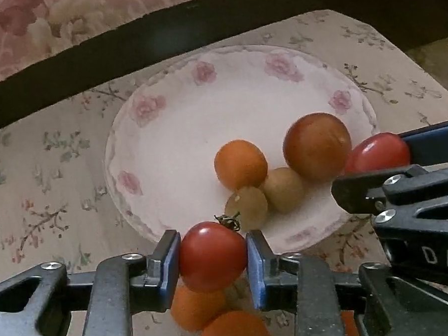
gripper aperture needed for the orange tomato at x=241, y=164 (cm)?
~3.2cm
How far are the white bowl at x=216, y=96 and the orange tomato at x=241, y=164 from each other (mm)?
~89mm
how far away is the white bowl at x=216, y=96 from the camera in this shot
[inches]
~11.6in
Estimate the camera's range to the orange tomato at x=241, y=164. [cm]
~22.5cm
